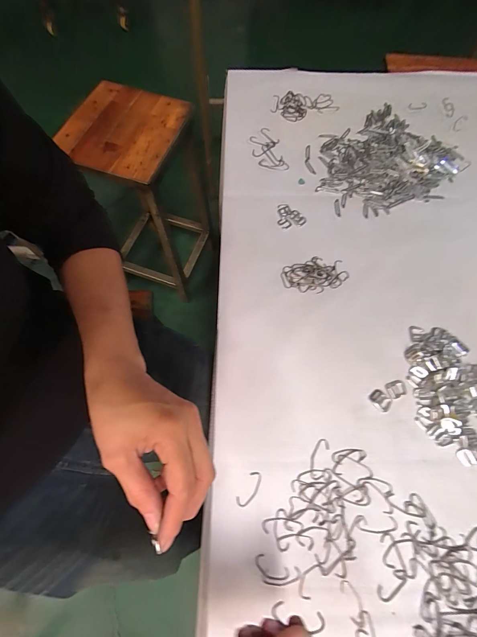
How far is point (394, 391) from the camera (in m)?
0.346
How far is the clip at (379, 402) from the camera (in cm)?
34.2
